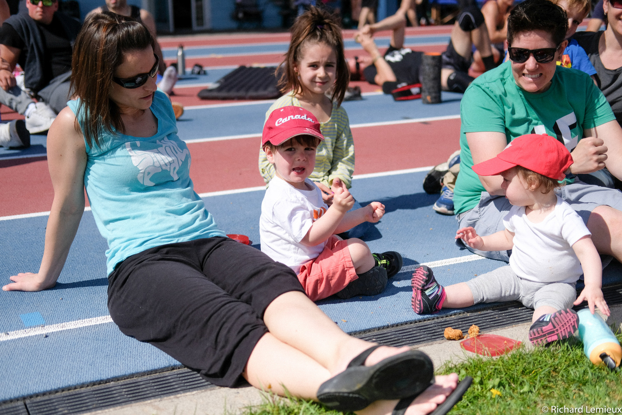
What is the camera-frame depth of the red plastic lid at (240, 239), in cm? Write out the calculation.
Opposite edges: (226, 234), (251, 241)
Real span parallel to the image plane ≈ 18.5 cm
Span in the image = √((251 - 226)² + (241 - 234)²) = 26 px
Focal length ≈ 570 px
Depth = focal length · real span / span in the image = 570 · 18.5 / 26 = 405.6 cm
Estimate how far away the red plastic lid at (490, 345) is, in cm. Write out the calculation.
Opposite edges: (460, 342), (517, 348)
Real span parallel to the image plane ≈ 30.0 cm
Span in the image = √((517 - 460)² + (348 - 342)²) = 57 px
Depth = focal length · real span / span in the image = 570 · 30.0 / 57 = 300.0 cm
